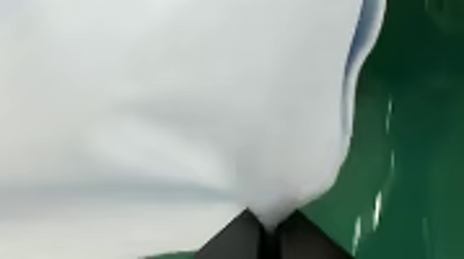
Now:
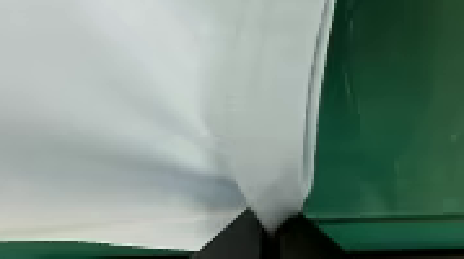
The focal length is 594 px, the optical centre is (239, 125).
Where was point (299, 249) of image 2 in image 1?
on the gripper
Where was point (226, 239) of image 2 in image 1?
on the gripper
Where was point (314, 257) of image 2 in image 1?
on the gripper
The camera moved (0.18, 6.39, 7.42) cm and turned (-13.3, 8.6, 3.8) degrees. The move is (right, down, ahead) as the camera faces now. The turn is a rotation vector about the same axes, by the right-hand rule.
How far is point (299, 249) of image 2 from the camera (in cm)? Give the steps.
In image 1: it moves with the camera, so can't triangulate
Estimated depth ~ 13.5 cm
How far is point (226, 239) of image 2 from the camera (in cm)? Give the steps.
In image 1: it moves with the camera, so can't triangulate
Estimated depth ~ 13.9 cm
